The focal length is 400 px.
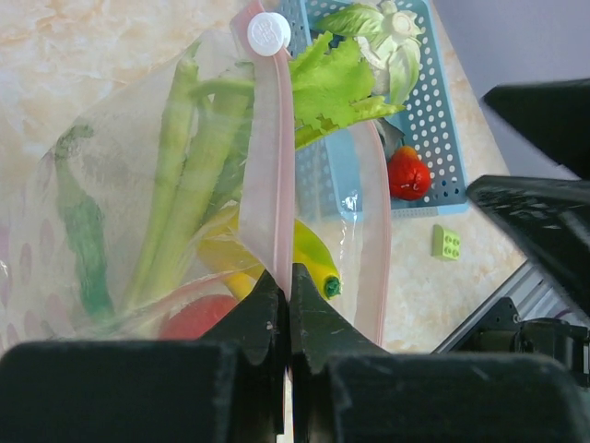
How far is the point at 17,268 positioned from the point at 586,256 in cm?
38.9

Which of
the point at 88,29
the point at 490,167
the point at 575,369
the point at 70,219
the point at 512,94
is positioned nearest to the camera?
the point at 512,94

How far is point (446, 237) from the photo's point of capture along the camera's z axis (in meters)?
0.571

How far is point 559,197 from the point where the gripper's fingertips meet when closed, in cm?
11.0

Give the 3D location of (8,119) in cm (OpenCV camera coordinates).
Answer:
(-25.7, -9.1, 34.8)

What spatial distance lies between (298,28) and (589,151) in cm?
32.5

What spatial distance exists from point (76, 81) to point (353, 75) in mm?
319

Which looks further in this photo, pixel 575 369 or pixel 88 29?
pixel 575 369

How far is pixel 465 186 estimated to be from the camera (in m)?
0.509

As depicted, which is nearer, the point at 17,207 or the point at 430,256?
the point at 17,207

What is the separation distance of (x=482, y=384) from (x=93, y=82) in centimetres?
44.4

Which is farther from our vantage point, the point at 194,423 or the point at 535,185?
the point at 535,185

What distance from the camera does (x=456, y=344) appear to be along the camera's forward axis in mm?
565

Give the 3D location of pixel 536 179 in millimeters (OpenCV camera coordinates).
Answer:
(97, -17, 160)

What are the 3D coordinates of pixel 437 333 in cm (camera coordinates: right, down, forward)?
(19.8, 15.6, 55.6)

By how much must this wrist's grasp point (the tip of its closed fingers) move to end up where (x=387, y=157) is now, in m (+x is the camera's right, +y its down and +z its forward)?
(0.128, -0.106, 0.394)

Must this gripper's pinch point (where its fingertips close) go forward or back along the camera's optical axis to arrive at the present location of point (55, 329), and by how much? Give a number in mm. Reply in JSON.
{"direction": "forward", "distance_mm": 163}

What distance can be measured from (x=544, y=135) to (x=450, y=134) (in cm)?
30.9

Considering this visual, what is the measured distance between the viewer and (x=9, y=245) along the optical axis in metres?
0.332

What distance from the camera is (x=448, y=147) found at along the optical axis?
52.5 centimetres

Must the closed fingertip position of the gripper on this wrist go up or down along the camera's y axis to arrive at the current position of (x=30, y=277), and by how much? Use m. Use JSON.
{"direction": "down", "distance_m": 0.027}

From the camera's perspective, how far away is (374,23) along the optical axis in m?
0.478

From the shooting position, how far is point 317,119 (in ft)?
0.580

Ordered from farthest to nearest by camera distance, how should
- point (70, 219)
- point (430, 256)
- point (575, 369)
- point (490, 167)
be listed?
point (490, 167), point (430, 256), point (575, 369), point (70, 219)

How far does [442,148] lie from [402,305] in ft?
0.706

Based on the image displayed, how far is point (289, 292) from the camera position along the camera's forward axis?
0.375ft

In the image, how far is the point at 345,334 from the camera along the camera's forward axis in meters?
0.085
